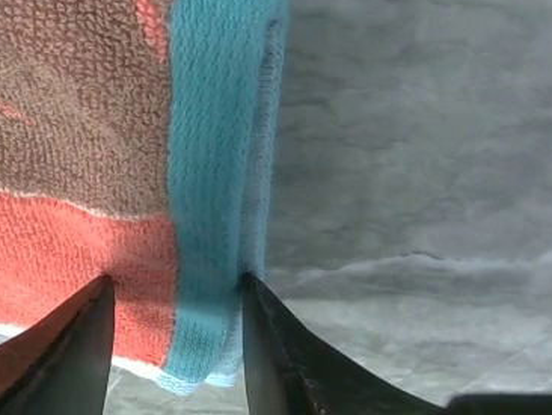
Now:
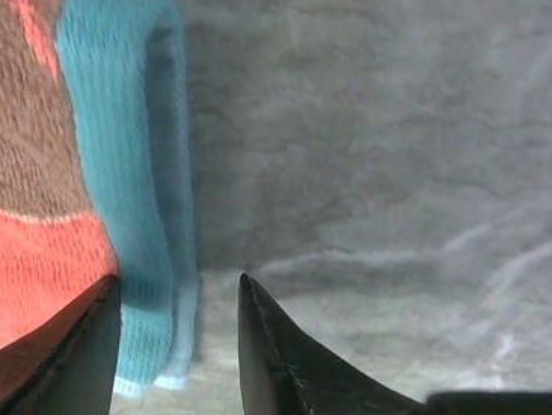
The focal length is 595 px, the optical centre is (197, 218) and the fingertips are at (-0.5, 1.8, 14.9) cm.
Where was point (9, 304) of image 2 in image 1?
[65, 288]
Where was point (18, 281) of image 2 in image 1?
[78, 267]
